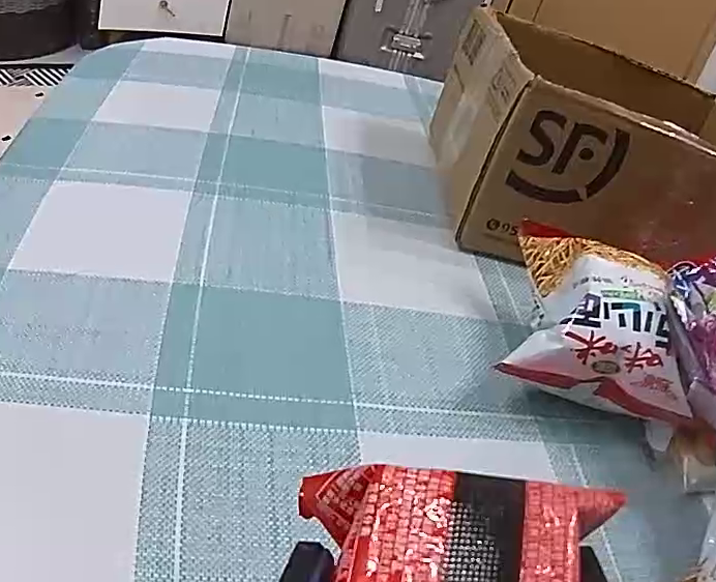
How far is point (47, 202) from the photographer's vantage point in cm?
29.7

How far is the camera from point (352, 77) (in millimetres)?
530

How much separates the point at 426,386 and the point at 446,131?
0.21 metres

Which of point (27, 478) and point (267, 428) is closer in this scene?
point (27, 478)

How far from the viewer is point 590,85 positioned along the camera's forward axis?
0.43 m

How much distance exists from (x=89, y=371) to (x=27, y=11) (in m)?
1.69

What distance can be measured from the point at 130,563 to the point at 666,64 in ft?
8.82

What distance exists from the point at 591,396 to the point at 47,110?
0.37 metres

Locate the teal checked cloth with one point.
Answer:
(132, 326)

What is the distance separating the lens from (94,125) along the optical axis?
0.37 meters

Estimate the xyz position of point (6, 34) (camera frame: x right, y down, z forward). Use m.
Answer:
(-0.979, -0.737, 1.469)

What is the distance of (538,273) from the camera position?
0.28 m

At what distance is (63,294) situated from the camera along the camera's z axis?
248 millimetres

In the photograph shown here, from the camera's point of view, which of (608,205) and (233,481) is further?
(608,205)

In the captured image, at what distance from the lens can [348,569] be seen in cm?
10.4

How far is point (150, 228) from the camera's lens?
0.973ft

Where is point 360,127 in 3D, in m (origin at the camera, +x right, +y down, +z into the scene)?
(0.000, -0.116, 0.444)

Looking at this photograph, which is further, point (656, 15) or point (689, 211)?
point (656, 15)
